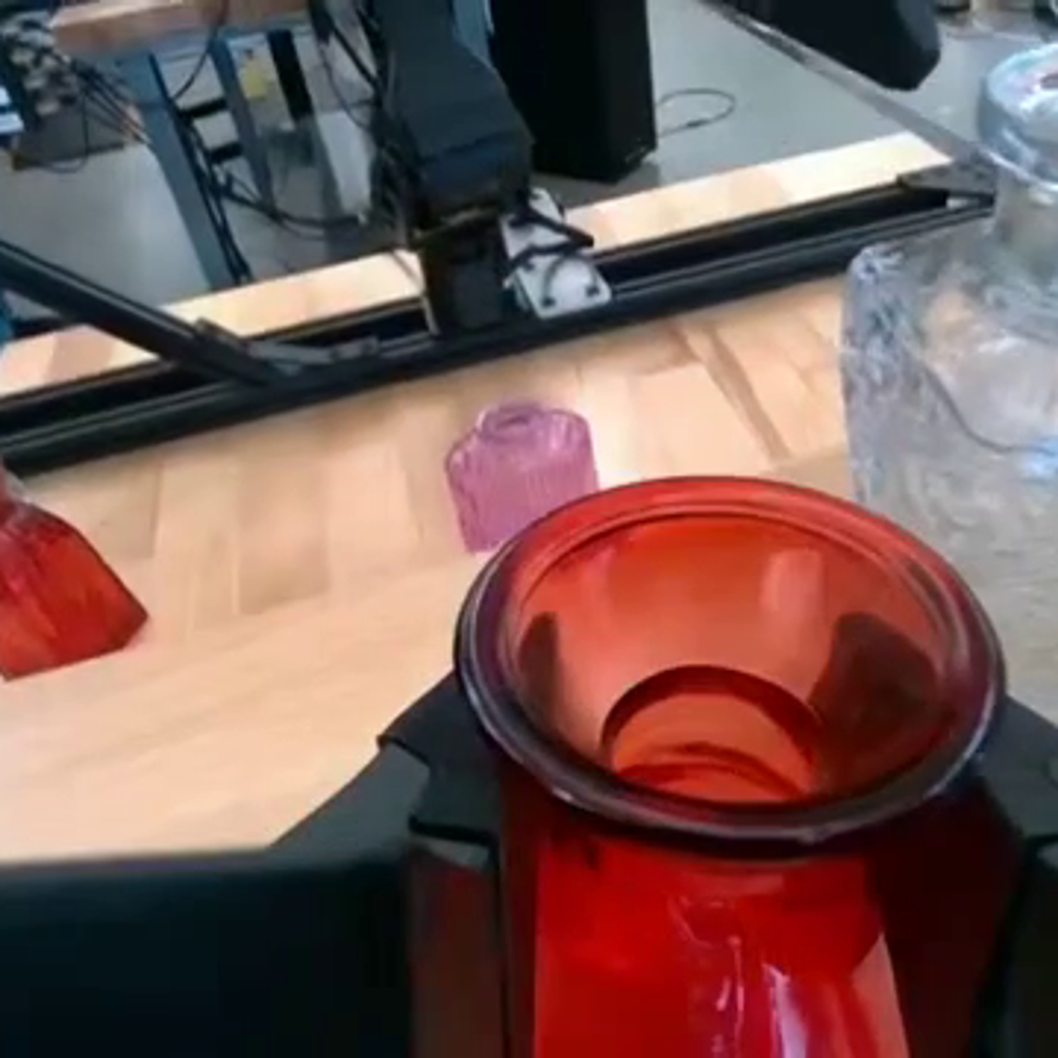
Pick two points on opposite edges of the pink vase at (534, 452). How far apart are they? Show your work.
True span ≈ 6.9 cm
Edges: (453, 499), (586, 424)
Apparent span = √((586 − 453)² + (499 − 424)²) = 153 px
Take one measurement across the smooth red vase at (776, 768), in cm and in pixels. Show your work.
True span ≈ 3.6 cm
Edges: (504, 768), (962, 768)
Apparent span = 962 − 504 = 458 px
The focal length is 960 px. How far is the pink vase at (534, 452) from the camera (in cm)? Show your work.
Depth = focal length × true span / apparent span = 960 × 6.9 / 153 = 43.3 cm
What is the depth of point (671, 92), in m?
3.061
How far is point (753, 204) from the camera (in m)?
0.726
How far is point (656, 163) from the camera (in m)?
2.643
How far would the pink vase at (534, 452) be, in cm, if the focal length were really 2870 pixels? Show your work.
Depth = focal length × true span / apparent span = 2870 × 6.9 / 153 = 129.4 cm
